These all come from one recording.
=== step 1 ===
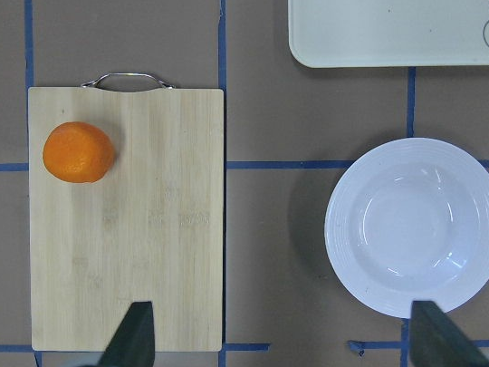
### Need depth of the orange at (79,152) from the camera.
453 mm.

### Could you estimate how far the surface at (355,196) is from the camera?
522 mm.

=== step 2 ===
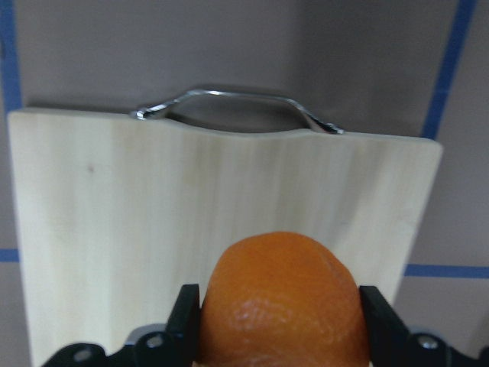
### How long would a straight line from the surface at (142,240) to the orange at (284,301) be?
119 mm.

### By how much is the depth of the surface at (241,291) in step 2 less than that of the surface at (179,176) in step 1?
388 mm.

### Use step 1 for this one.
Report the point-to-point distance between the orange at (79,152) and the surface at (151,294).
204 mm.

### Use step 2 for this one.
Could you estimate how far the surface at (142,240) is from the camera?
221 mm.

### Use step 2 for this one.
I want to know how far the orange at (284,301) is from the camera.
133 mm.

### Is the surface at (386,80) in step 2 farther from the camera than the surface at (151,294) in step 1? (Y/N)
N.

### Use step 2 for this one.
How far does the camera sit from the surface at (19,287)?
241 mm.

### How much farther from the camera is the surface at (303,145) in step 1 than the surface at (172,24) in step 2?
351 mm.

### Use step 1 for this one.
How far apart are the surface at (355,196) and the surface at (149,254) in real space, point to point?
267 mm.

